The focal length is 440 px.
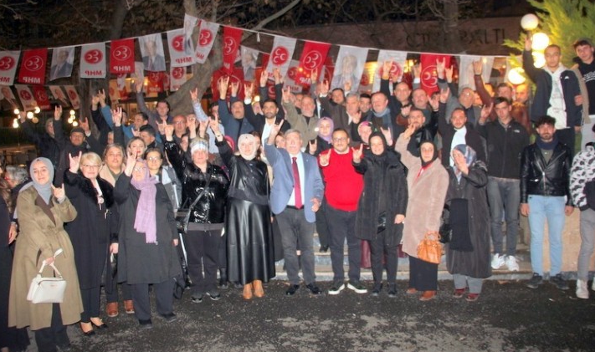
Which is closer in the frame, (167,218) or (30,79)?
(167,218)

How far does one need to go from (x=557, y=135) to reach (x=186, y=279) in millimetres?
5680

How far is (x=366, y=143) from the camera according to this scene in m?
6.10

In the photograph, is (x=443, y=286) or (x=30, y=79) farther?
(x=30, y=79)

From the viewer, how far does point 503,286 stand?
20.0ft

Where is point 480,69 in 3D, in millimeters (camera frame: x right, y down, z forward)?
(3009, -1745, 7331)

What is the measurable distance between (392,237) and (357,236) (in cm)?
45

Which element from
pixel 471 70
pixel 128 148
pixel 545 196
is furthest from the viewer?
pixel 471 70

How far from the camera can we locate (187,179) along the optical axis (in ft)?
18.2

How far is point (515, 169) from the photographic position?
6.29 metres

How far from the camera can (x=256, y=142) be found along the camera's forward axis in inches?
229

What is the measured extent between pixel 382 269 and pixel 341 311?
998mm

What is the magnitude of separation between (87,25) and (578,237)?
15508 mm

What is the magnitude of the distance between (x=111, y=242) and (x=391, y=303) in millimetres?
3442

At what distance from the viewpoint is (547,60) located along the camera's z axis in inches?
256

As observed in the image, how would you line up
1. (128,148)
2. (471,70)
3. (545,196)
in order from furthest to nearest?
(471,70) → (545,196) → (128,148)

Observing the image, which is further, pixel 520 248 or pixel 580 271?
pixel 520 248

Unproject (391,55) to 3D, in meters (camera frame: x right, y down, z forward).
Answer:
(2.00, -2.57, 9.52)

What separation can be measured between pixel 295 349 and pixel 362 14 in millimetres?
19086

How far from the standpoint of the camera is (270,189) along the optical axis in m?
5.98

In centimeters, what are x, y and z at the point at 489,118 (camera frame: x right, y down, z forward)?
(304, -92, 709)

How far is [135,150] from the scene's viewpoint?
494 cm

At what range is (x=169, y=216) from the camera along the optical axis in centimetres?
511
